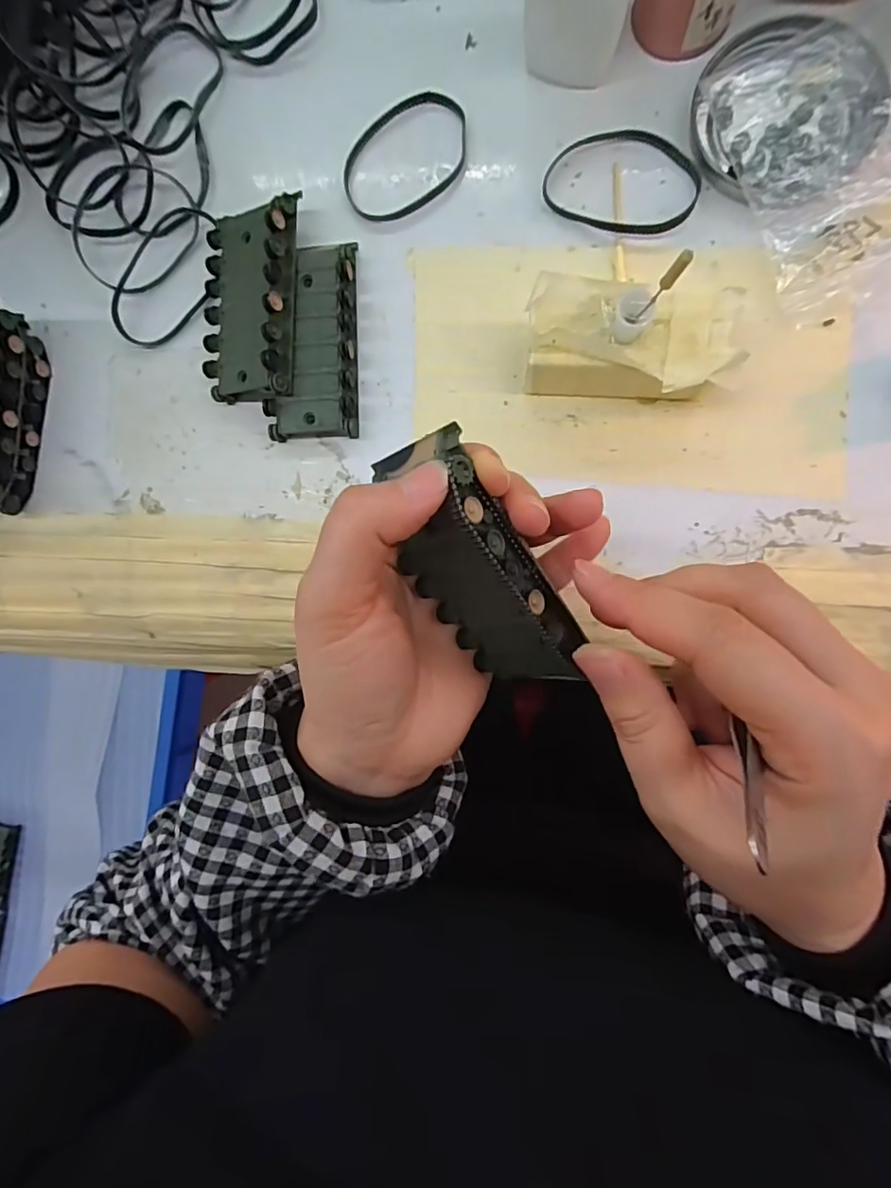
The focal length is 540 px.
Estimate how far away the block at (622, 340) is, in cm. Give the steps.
Edge pixels: (527, 368), (746, 355)
Actual size ~ 9.3 cm
Size in pixels = sqrt((746 - 527)**2 + (368 - 355)**2) = 219 px
Depth = focal length * actual size / size in pixels = 540 * 9.3 / 219 = 22.9 cm
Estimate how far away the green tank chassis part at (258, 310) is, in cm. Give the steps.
Edge pixels: (271, 200), (263, 403)
Actual size ~ 9.9 cm
Size in pixels = sqrt((271 - 263)**2 + (403 - 200)**2) = 203 px
Depth = focal length * actual size / size in pixels = 540 * 9.9 / 203 = 26.3 cm
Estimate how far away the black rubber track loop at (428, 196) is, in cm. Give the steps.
Edge pixels: (405, 98), (405, 218)
Actual size ~ 5.9 cm
Size in pixels = 218 - 98 = 120 px
Depth = focal length * actual size / size in pixels = 540 * 5.9 / 120 = 26.6 cm
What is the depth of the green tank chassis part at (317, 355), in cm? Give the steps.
Edge pixels: (310, 247), (310, 438)
Actual size ~ 9.3 cm
Size in pixels = 438 - 247 = 191 px
Depth = focal length * actual size / size in pixels = 540 * 9.3 / 191 = 26.3 cm
